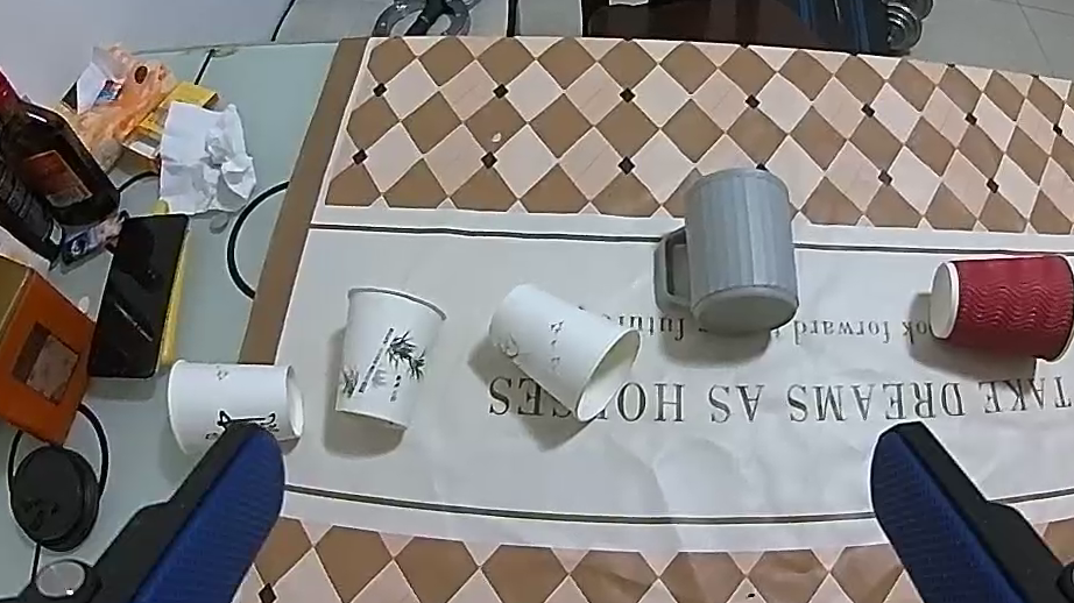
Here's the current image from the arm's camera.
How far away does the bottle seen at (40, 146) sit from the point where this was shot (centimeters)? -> Roughly 50.0cm
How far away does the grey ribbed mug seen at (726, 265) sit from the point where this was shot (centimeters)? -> Roughly 48.1cm
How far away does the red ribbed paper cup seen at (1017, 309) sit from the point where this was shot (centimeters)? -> Roughly 46.3cm
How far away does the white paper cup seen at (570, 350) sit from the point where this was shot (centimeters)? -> Roughly 45.8cm
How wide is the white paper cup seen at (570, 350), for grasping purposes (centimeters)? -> Roughly 5.8cm
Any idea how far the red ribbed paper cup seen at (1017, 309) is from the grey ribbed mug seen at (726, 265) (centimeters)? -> Roughly 23.4cm
